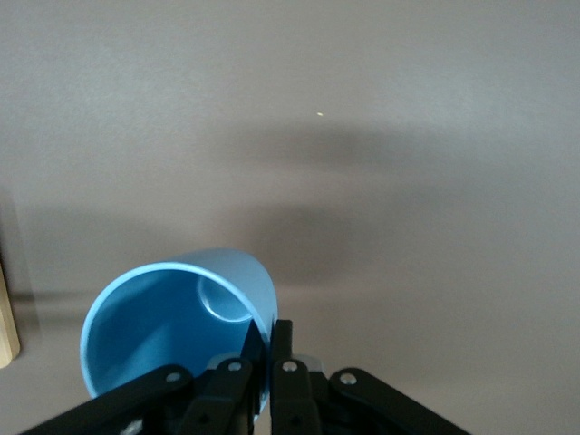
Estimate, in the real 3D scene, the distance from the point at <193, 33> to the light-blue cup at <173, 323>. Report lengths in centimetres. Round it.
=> Around 22cm.
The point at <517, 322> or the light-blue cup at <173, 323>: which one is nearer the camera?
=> Should be the light-blue cup at <173, 323>.
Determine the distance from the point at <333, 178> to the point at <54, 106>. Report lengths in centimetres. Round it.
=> Straight line: 23cm.
